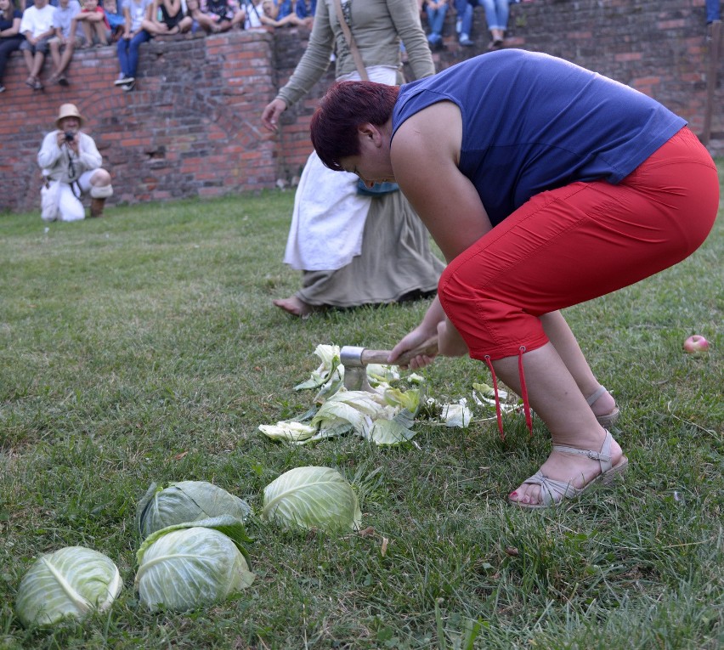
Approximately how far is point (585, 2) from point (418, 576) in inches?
486

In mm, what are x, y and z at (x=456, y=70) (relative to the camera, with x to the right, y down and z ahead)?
(287, -769, 2291)

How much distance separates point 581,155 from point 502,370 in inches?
26.2

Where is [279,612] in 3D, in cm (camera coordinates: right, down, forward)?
(-19, 68, 180)

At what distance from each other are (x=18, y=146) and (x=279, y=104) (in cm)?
1026

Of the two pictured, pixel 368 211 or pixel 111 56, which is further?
pixel 111 56

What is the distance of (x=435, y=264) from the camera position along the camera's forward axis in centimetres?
502

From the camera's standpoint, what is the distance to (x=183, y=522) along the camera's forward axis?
6.51ft

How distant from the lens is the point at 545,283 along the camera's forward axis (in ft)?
7.30

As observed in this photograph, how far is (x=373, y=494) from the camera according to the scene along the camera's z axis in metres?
2.34

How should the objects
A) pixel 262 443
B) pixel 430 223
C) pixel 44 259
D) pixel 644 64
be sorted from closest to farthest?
pixel 430 223 < pixel 262 443 < pixel 44 259 < pixel 644 64

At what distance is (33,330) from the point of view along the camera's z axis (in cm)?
466

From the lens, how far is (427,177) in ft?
7.20

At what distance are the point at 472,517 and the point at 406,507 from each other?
0.21 meters

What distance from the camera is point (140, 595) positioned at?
1.86 m

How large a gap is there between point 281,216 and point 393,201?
4.70 meters

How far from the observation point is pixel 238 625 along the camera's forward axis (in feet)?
5.77

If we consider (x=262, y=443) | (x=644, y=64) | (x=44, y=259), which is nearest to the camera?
(x=262, y=443)

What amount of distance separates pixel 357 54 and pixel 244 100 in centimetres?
827

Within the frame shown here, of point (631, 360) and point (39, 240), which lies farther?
point (39, 240)

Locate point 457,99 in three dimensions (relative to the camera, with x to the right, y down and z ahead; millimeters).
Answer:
(278, -655, 2203)

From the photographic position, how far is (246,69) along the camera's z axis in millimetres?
12242

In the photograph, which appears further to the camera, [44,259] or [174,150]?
[174,150]
